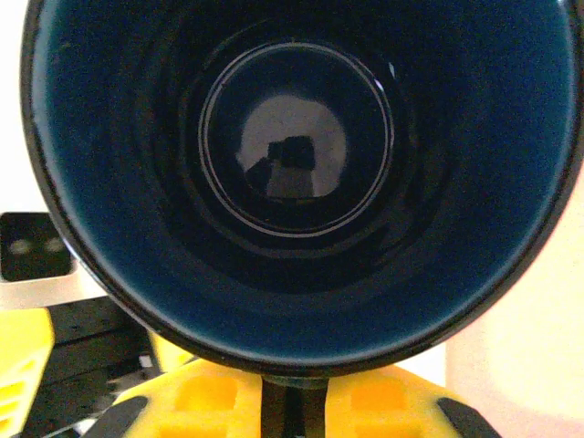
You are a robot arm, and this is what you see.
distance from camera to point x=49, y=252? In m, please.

0.226

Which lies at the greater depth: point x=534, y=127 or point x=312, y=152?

point x=312, y=152

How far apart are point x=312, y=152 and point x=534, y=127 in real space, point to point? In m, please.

0.070

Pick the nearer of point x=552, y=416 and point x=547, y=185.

point x=547, y=185

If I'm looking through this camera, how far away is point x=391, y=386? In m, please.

0.067

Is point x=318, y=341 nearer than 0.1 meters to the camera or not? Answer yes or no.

yes

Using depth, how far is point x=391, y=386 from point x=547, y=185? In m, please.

0.046

